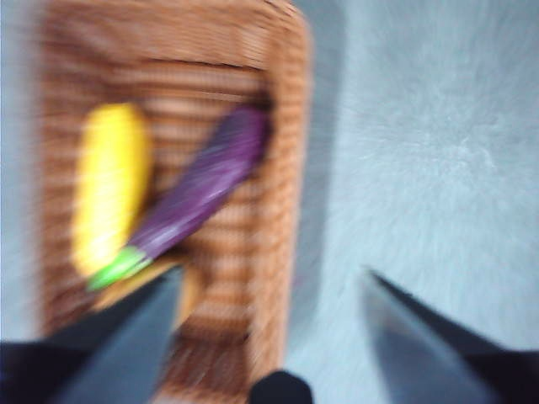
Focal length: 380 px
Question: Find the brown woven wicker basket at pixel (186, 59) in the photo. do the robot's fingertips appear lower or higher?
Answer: Lower

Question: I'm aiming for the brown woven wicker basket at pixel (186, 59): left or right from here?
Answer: Left

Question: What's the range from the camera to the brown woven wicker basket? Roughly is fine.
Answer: 11 inches

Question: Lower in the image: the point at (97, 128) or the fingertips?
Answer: The fingertips

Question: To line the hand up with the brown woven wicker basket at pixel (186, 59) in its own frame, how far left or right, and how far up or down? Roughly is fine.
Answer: Left: 3 inches, up: 3 inches

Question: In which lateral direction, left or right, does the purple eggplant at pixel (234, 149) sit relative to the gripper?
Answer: Left

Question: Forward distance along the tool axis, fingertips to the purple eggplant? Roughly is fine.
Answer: 5 inches

